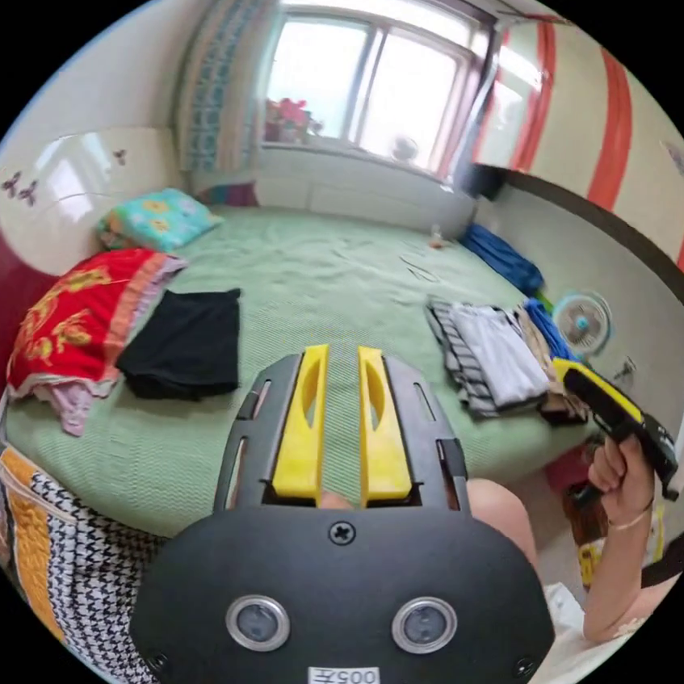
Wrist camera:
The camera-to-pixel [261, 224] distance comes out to 127 centimeters.
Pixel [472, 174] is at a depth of 133 centimeters.
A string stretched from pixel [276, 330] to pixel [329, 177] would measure 159 centimeters.
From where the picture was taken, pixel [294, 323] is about 61 centimeters away.
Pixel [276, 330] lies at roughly 58 centimeters from the camera.
